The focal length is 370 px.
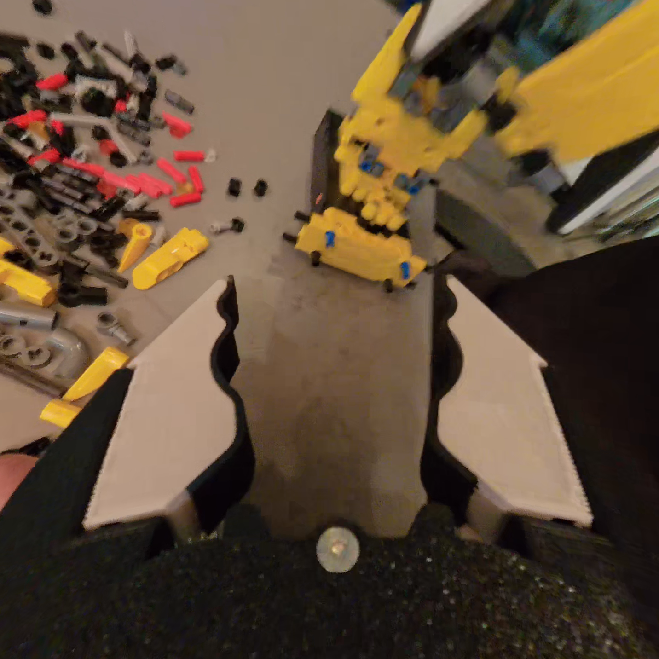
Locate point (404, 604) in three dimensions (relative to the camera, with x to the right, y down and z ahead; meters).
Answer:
(0.010, 0.034, 0.048)

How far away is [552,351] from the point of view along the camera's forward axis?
247mm

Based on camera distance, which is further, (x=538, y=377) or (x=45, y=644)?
(x=538, y=377)

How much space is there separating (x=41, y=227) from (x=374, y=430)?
0.172m

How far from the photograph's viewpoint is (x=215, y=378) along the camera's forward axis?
8.7 centimetres

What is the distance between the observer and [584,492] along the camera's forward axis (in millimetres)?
63

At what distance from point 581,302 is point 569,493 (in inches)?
9.61

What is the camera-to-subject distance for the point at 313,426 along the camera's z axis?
17.5 cm

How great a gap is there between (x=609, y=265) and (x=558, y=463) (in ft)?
0.869

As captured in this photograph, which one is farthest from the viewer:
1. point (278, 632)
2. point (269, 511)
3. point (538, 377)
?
point (269, 511)

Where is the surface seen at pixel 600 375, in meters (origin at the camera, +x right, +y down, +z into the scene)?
(0.165, 0.027, 0.222)

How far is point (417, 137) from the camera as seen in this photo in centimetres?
19.4

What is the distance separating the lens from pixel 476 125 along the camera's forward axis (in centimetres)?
19.0

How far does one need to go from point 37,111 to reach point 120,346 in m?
0.120

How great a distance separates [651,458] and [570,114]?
0.194 m

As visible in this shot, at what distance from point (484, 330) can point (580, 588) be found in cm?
6.1

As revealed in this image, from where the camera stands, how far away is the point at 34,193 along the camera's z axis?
0.497 ft

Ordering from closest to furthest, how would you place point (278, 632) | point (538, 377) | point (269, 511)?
point (278, 632)
point (538, 377)
point (269, 511)

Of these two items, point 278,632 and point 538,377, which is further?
point 538,377

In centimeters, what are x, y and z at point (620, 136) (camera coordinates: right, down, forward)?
(6.0, -4.0, 7.3)

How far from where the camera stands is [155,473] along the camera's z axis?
68 mm

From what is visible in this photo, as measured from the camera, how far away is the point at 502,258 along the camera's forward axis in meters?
0.503
